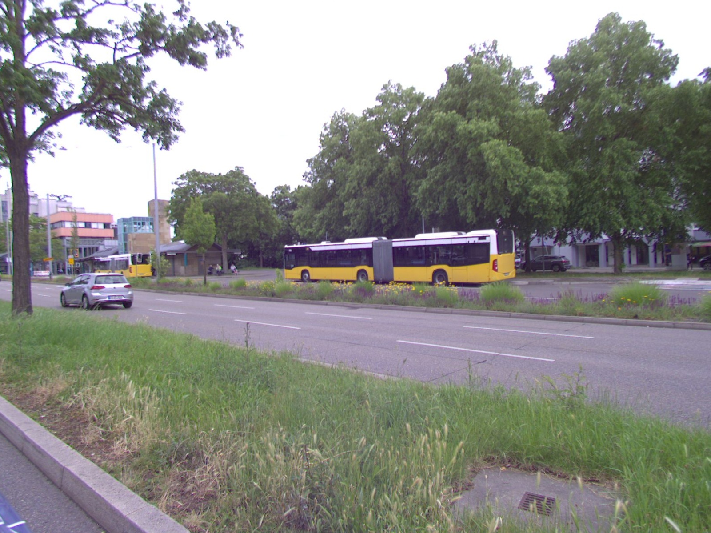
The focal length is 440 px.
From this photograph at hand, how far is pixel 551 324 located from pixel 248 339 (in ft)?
25.9

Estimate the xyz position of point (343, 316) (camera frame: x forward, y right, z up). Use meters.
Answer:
(14.23, -0.39, -1.57)

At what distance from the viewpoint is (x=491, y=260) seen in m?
23.7

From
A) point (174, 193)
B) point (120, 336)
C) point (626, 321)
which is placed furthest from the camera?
point (174, 193)

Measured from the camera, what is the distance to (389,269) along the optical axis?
93.0ft

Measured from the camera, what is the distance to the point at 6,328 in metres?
8.65

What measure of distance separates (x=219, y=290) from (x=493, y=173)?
16.8 metres

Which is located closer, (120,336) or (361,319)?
(120,336)

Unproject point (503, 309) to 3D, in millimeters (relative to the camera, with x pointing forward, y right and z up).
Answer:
(14286, 4656, -1328)

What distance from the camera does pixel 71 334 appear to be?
7.30 metres

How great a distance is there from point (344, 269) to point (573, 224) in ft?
48.9

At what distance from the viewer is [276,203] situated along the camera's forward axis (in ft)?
246

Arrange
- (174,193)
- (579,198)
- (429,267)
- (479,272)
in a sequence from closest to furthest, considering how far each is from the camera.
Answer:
(479,272) < (429,267) < (579,198) < (174,193)

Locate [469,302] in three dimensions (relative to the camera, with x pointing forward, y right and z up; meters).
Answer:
(16.51, 4.16, -1.28)

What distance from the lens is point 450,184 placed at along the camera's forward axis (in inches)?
1084

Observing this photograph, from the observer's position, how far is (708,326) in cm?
1079

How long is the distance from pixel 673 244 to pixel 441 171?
1524 cm

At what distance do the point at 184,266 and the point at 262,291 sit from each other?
113ft

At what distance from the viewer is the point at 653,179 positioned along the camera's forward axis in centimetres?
2688

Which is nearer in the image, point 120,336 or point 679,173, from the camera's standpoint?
point 120,336

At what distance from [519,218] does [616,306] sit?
54.2 feet

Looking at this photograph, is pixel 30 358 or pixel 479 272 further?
pixel 479 272

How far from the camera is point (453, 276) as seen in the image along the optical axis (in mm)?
25257
